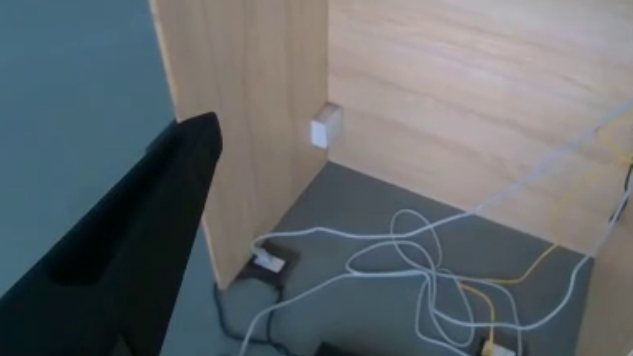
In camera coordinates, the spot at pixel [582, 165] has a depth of 1.113 m.
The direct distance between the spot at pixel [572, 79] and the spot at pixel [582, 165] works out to 0.215 m.
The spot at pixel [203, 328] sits 1.192 m from the camera.
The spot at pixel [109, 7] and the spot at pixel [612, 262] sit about 1.732 m from each other.
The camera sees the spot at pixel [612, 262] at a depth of 1.027 m.
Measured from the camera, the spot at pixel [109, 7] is 1.917 m away.
